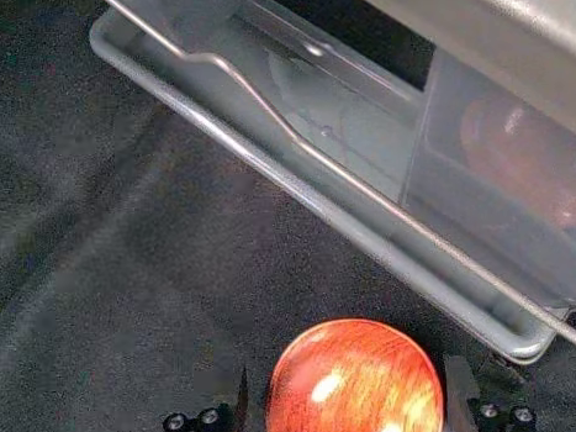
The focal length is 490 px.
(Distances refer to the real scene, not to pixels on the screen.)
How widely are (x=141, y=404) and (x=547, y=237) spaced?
166 millimetres

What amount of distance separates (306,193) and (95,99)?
4.75 inches

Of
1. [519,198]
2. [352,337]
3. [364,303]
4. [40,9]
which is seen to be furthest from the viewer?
[40,9]

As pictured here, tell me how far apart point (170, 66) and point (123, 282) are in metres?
0.10

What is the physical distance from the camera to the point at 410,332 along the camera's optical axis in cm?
19.3

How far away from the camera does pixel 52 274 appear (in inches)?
8.59

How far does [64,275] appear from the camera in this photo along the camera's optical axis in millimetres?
217

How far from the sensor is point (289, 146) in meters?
0.21

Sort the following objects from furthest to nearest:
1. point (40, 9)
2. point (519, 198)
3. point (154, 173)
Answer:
point (40, 9) > point (154, 173) > point (519, 198)

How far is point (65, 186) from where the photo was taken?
0.23 meters

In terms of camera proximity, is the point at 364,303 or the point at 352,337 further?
the point at 364,303

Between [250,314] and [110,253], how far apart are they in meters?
0.07

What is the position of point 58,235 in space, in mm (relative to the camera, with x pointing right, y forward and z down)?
(-103, 222, 8)

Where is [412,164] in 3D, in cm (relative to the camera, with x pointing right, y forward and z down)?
(3.2, 12.3, -1.3)

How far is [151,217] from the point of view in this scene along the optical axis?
219 millimetres

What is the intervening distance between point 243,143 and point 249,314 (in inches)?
2.77

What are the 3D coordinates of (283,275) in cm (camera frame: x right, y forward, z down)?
(-0.2, 20.4, 2.5)

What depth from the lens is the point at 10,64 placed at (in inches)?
9.80

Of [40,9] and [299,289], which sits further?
[40,9]

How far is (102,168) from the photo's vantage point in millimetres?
228

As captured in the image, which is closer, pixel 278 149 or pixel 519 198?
pixel 519 198

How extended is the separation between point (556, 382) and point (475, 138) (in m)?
0.14

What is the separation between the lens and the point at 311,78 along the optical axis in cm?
21.6
